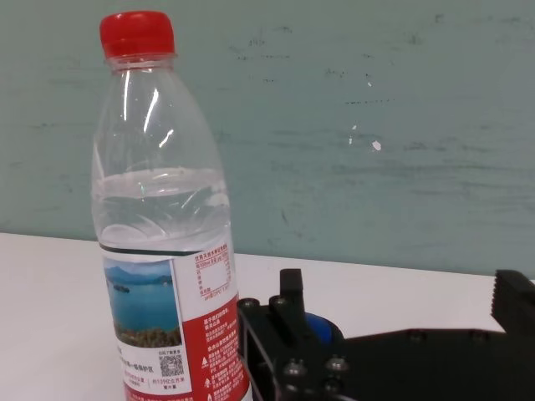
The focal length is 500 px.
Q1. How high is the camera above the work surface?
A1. 19.7 cm.

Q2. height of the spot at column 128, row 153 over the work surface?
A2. 16.9 cm.

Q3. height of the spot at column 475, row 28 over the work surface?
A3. 21.8 cm.

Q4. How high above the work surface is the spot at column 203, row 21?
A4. 25.3 cm.

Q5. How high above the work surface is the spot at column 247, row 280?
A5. 0.0 cm.

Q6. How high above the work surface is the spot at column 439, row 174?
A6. 9.4 cm.

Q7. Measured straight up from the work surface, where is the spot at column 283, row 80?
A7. 18.9 cm.

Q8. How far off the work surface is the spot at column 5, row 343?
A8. 0.0 cm.

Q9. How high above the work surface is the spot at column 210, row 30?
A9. 24.5 cm.

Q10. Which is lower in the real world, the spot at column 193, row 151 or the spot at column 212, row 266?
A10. The spot at column 212, row 266.

